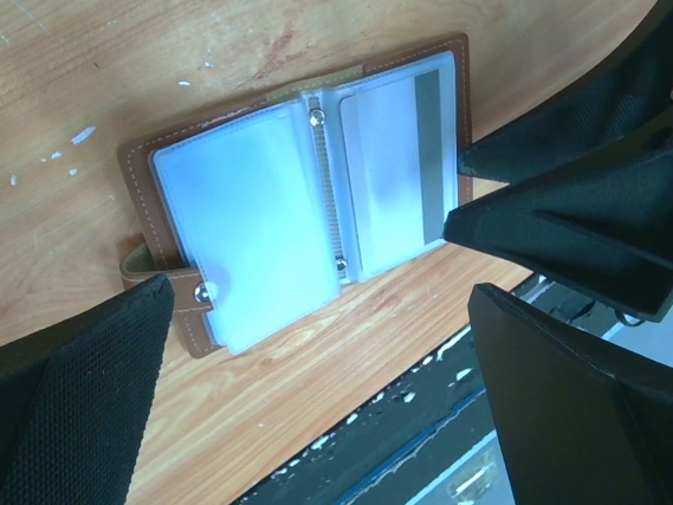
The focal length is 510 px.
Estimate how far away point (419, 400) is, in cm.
33.0
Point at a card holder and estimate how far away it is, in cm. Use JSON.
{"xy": [295, 191], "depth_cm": 20.6}
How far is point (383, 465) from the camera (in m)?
0.34
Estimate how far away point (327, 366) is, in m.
0.27
